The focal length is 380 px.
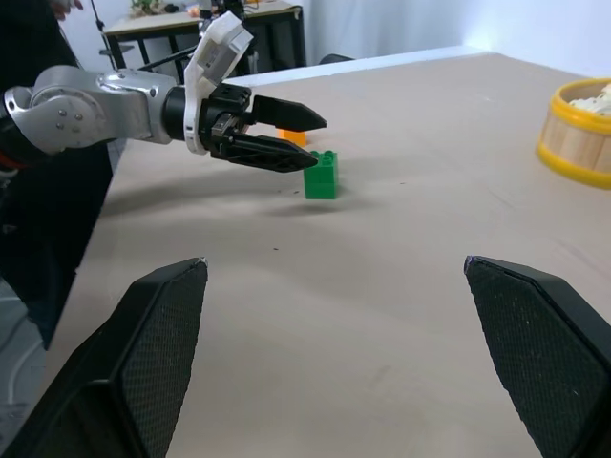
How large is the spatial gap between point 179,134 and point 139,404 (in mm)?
308

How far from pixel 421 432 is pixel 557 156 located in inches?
13.96

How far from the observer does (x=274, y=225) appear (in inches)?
13.38

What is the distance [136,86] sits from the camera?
320 mm

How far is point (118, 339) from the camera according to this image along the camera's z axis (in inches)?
2.44

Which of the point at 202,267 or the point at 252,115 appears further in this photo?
the point at 252,115

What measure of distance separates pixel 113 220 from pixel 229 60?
0.19 m

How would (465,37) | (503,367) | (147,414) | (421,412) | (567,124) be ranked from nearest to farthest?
(147,414) < (503,367) < (421,412) < (567,124) < (465,37)

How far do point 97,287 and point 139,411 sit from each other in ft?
0.88

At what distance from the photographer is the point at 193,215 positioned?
36.5 centimetres

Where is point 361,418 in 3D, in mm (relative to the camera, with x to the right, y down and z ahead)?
(30, 96, 189)

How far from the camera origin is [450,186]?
14.71 inches

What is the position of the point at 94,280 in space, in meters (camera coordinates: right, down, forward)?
(-0.167, 0.042, 0.302)

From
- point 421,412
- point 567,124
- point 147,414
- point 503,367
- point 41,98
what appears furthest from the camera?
point 567,124

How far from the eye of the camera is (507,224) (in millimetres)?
317

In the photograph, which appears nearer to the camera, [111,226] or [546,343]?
[546,343]

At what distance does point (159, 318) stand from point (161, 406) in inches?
0.66

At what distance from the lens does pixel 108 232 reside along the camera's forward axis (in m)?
0.35

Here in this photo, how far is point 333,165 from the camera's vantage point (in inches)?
13.99

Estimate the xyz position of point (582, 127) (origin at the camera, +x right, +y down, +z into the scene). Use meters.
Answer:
(0.276, -0.099, 0.366)

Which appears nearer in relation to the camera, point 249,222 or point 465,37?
point 249,222

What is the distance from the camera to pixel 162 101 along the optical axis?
12.80 inches

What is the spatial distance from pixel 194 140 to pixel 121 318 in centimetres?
27.8
